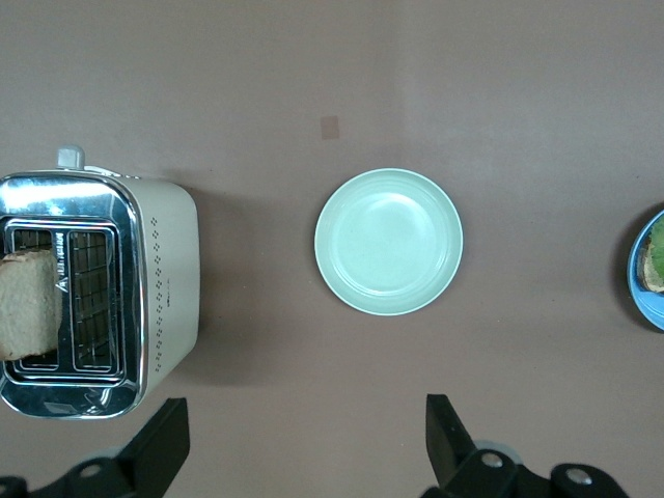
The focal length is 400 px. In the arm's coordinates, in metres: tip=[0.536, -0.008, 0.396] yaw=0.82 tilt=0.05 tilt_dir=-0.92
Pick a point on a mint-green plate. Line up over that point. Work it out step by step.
Mint-green plate: at (388, 244)
Spot straight below the gripper: (330, 259)
Offset right in the image ≈ 0.080 m
Offset up in the image ≈ 0.018 m
Image right, in the arm's axes = (cos(yaw), sin(yaw)) = (cos(0.82), sin(0.82)) = (0.682, 0.731)
Image up, in the arm's axes = (-sin(yaw), cos(yaw)) = (-0.731, 0.682)
Move = offset right × image right + offset up × image up = 0.080 × (0.682, 0.731) + 0.018 × (-0.731, 0.682) = (0.041, 0.071) m
Target = tip + move = (0.536, -0.008) + (0.041, 0.071) = (0.577, 0.063) m
Length of the move = √(0.041² + 0.071²) = 0.082 m
Lined up already (within 0.02 m)? 0.082 ≥ 0.02, so no
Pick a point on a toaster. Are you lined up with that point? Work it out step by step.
Toaster: at (120, 232)
Spot straight below the gripper: (330, 259)
Offset right in the image ≈ -0.194 m
Offset up in the image ≈ 0.054 m
Image right, in the arm's axes = (cos(yaw), sin(yaw)) = (cos(0.82), sin(0.82)) = (0.682, 0.731)
Image up, in the arm's axes = (-sin(yaw), cos(yaw)) = (-0.731, 0.682)
Move = offset right × image right + offset up × image up = -0.194 × (0.682, 0.731) + 0.054 × (-0.731, 0.682) = (-0.172, -0.105) m
Target = tip + move = (0.536, -0.008) + (-0.172, -0.105) = (0.364, -0.113) m
Length of the move = √((-0.172)² + (-0.105)²) = 0.202 m
Lined up (within 0.02 m)? 0.202 ≥ 0.02, so no
